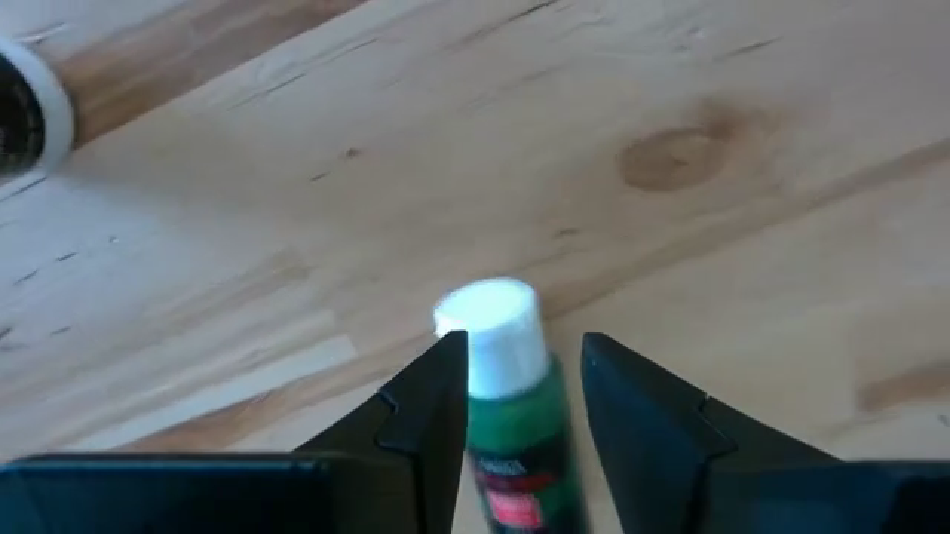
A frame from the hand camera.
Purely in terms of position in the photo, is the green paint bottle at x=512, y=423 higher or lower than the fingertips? lower
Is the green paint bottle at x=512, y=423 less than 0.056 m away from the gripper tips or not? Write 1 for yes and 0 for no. 1
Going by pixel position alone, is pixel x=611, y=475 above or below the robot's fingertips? below
